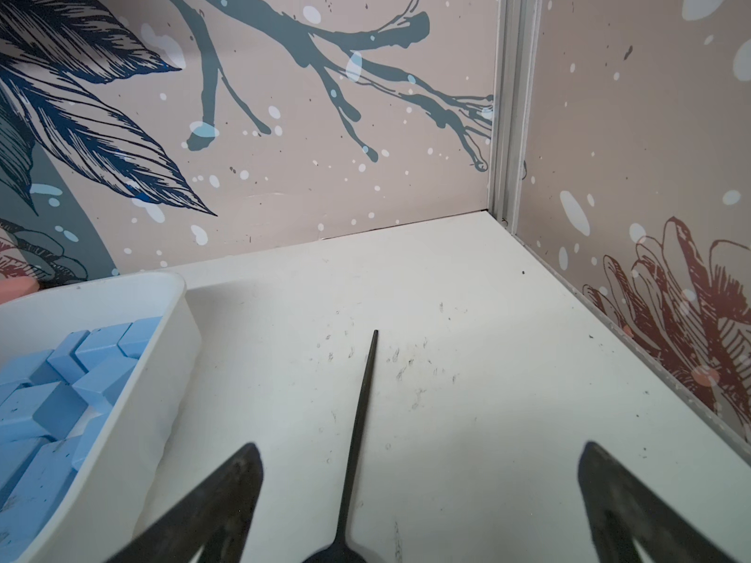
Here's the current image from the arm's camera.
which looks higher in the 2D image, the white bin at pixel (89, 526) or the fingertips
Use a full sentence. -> In the 2D image, the fingertips appear higher than the white bin at pixel (89, 526).
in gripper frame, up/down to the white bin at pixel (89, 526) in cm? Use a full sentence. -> The TCP, moving up or down in the tool frame to center on the white bin, needs to go 7.5 cm down.
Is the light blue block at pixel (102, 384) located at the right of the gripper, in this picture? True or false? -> false
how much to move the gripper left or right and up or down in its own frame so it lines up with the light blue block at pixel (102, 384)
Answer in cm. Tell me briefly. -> Move the gripper 23.8 cm left and 8.3 cm down.
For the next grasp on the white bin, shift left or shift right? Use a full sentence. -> In this image, the white bin sits on the gripper's left.
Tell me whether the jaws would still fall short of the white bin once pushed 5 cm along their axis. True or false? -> false
